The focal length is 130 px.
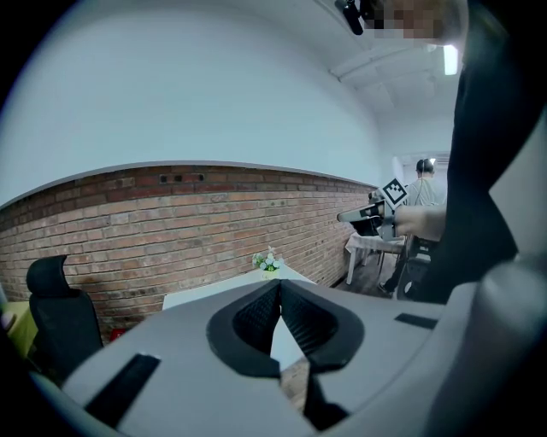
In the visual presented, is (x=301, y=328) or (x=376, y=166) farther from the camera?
(x=376, y=166)

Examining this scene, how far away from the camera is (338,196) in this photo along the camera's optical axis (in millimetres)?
1388

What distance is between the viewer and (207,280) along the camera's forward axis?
69.1 cm

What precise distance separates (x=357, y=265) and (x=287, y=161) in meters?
2.245

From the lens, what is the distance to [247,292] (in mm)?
83

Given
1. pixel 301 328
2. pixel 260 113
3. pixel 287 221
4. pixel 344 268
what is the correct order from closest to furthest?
pixel 301 328, pixel 260 113, pixel 287 221, pixel 344 268

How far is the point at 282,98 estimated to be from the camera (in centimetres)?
68.6

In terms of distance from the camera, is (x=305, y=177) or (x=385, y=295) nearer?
(x=305, y=177)

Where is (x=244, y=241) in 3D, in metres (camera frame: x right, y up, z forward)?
(-0.198, -0.157, 0.814)

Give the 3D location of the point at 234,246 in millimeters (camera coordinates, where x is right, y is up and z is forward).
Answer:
(-255, -179, 777)

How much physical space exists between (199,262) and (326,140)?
4.334 ft

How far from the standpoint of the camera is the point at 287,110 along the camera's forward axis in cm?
72.0

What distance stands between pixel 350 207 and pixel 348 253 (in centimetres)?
66.2

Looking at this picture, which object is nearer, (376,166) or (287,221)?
(287,221)

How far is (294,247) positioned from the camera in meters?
1.067

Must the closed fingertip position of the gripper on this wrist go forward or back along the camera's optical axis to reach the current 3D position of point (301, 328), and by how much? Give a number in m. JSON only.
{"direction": "back", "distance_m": 0.033}

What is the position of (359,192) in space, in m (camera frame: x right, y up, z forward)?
(1.264, 0.384, 1.728)

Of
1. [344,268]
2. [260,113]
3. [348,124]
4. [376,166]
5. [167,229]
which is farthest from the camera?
[376,166]

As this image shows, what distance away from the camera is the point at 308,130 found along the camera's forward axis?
845 millimetres

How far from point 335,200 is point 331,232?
1.197 ft

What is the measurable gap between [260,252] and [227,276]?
274 millimetres

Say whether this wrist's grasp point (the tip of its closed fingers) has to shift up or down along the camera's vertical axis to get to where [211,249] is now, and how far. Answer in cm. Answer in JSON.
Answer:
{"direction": "down", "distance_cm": 13.4}

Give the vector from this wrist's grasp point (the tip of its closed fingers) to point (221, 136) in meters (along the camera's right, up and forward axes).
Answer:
(-0.265, 0.442, 0.423)

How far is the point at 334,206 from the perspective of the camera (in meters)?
1.354

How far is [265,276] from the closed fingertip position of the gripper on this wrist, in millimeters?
687

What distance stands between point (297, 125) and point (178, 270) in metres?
1.183

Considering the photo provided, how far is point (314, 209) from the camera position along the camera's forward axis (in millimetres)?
1165
